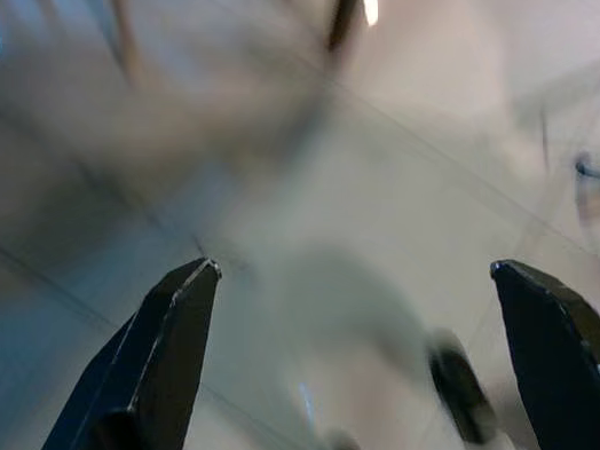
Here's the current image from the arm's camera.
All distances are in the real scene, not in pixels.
Query: Between the spot at pixel (350,358) and the spot at pixel (79,147), how far is it? Tell me briefly.
Result: approx 60.9 cm
Query: What's the length of the vector from the spot at pixel (433,444) to the spot at pixel (320,40)? Tell me briefly.
Result: Roughly 76.3 cm.
Query: how about the spot at pixel (79,147), is it farther than 200 cm from the camera
(Y/N)
Result: N
Query: Depth reading at the spot at pixel (518,252)? Tell me briefly.
Result: 83.4 cm or so.
Query: Estimate depth: the spot at pixel (320,40). Tell me briefly.
Result: Looks like 93.2 cm.
Query: Please tell me the depth of the spot at pixel (383,249) as seen from the camera. Answer in a sentence.
Result: I'd estimate 81.7 cm.
Query: Estimate the camera's range to the spot at pixel (200,181). Tell me briefly.
Result: 84.0 cm.
